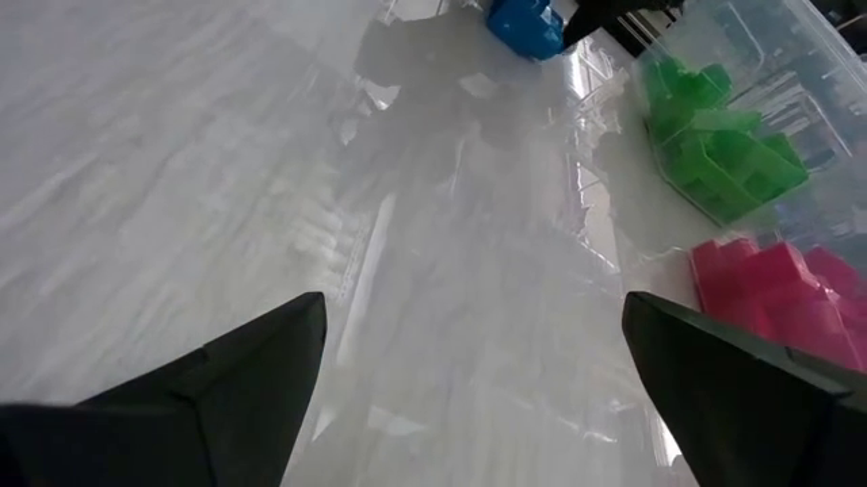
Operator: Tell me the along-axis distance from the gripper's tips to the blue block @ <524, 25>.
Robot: 28.1 centimeters.
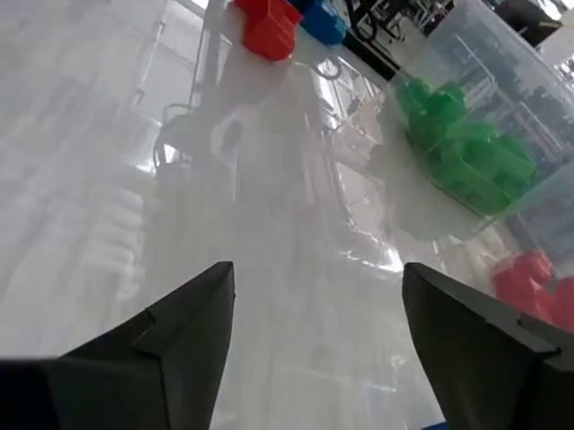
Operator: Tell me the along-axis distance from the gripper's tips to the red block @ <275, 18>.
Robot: 27.0 centimeters.
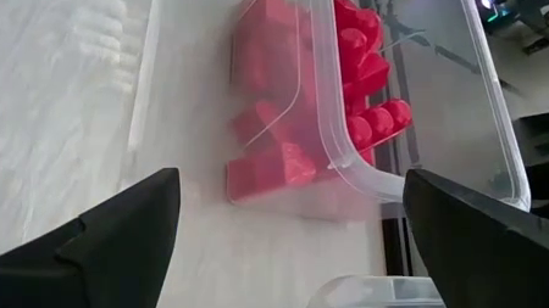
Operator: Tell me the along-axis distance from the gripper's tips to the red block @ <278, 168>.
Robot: 15.2 centimeters.
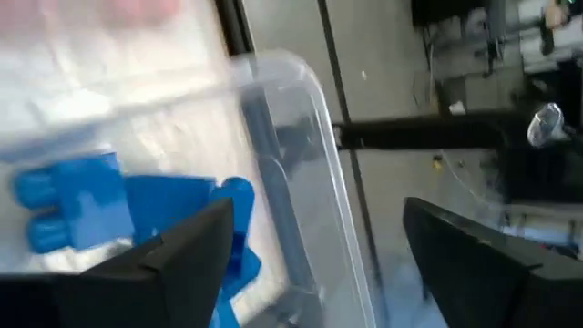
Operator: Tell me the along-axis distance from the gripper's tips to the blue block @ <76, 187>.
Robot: 7.8 centimeters.
